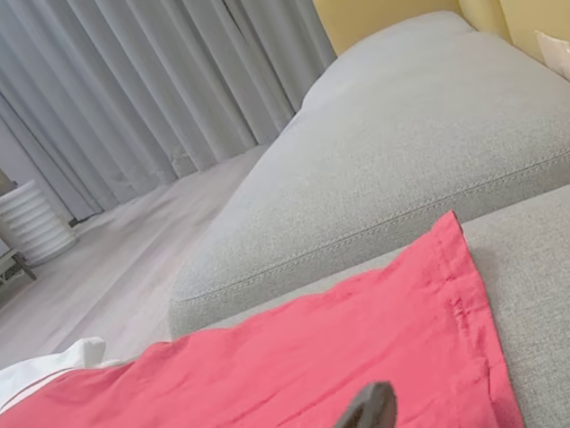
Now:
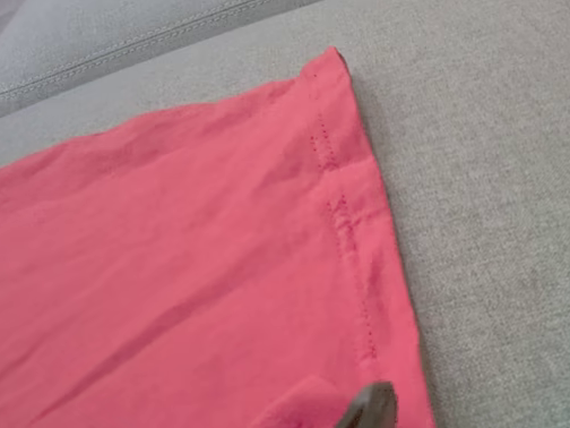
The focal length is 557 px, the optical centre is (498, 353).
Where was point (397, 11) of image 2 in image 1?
[544, 237]
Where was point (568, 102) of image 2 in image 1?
out of view
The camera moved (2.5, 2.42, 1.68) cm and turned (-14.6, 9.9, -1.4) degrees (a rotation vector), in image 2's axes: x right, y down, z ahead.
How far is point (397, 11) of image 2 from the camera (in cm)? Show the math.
Same point in image 1: (544, 237)
Lens distortion: small
Without the rotation = (544, 237) rotated by (14.6, -9.9, 1.4) degrees = (452, 77)
Parallax in y = 77 - 11 = 66 px
Pixels from centre = 77 - 353 = -276 px
Depth = (focal length · move down - pixels from centre · move ahead) / parallax = (557 · 2.42 - (-276) · 1.68) / 66 = (1347.94 - (-463.68)) / 66 = 1811.62 / 66 = 27.4 cm
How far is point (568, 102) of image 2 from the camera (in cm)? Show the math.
Same point in image 1: out of view, so can't triangulate
Depth by eye ≈ 18.6 cm
